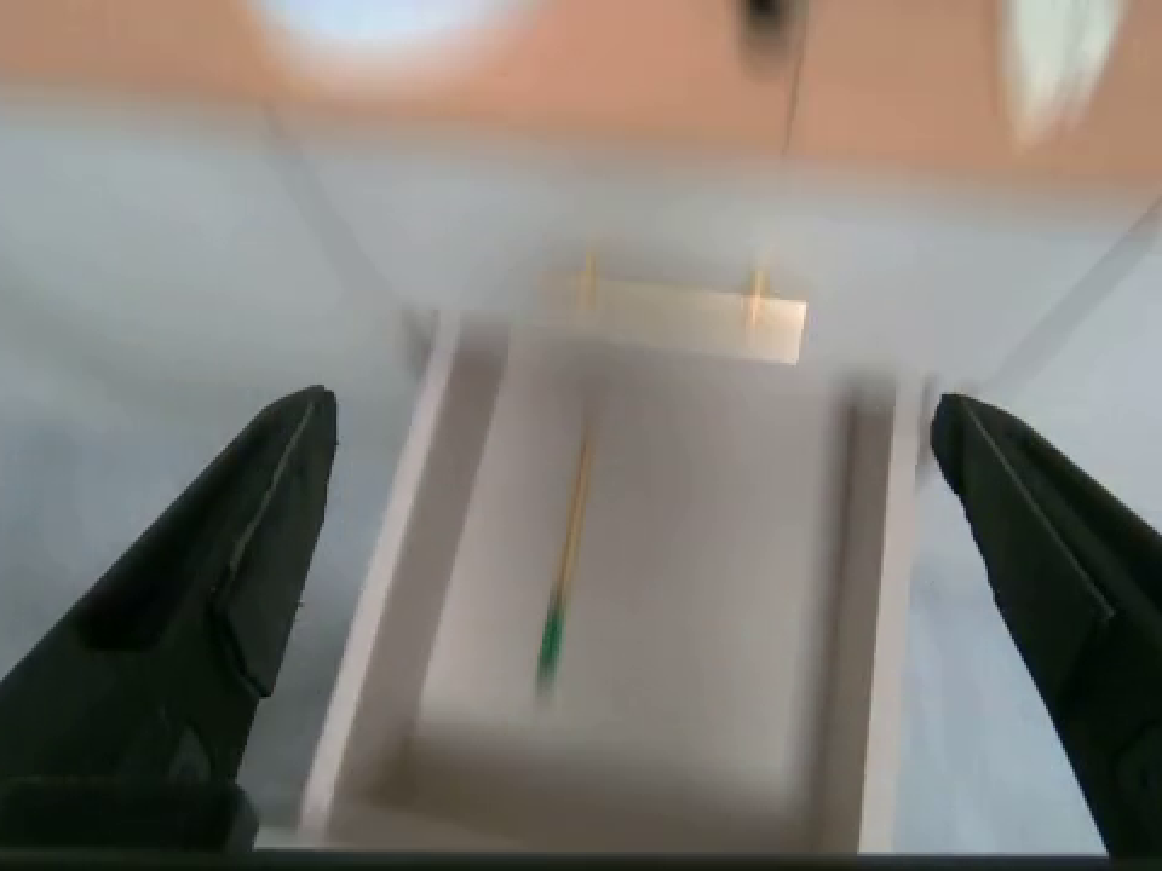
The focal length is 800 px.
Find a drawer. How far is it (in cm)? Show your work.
Pixel: (708, 736)
Edge pixels: (366, 579), (901, 624)
Size in the image = sqrt((901 - 366)**2 + (624 - 579)**2) = 537 px
Real size ~ 37.5 cm
Depth = focal length * real size / size in the image = 800 * 37.5 / 537 = 55.9 cm
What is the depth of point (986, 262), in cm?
35.0
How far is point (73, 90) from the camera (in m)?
0.354
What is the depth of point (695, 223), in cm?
35.1
